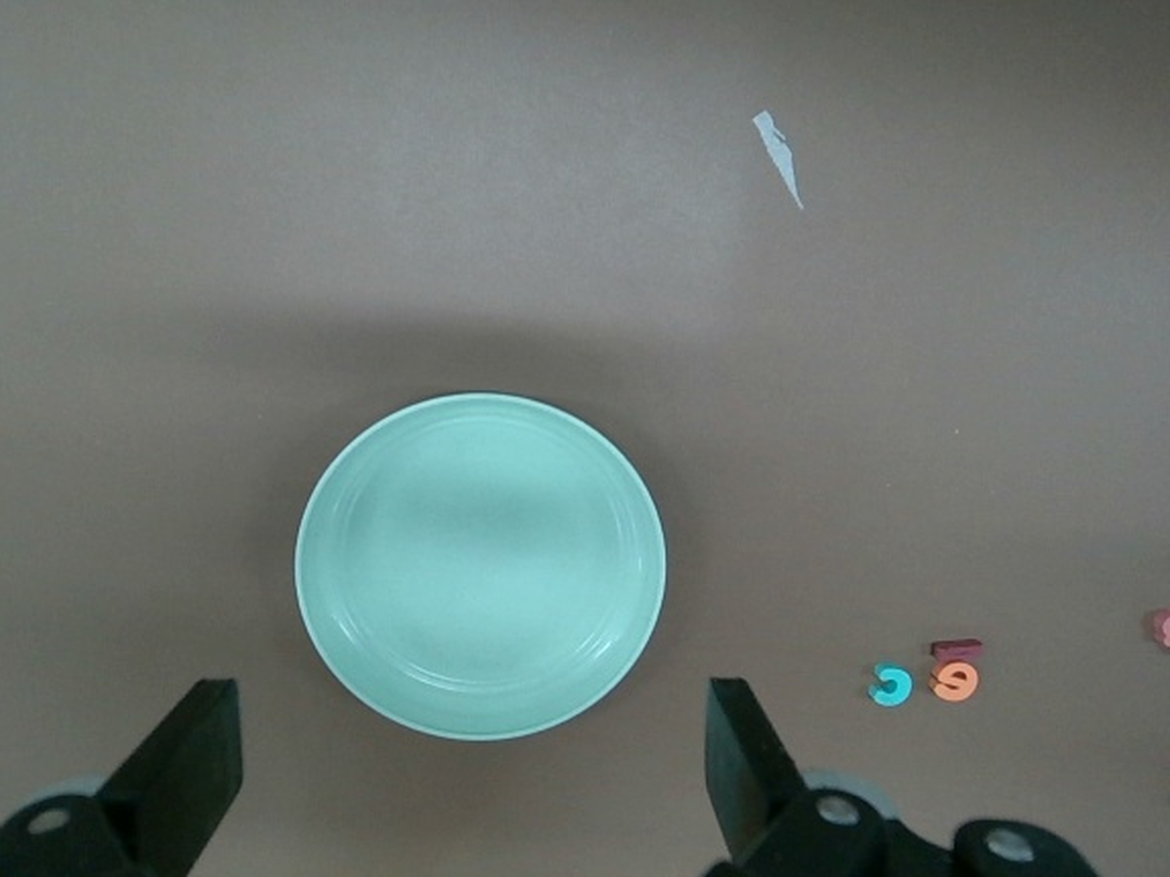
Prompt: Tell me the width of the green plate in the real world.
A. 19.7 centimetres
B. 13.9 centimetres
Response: A

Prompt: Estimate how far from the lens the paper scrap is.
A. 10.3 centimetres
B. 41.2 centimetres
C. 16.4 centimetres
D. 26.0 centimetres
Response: B

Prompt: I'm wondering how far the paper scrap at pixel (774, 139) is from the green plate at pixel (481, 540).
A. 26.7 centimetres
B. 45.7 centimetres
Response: A

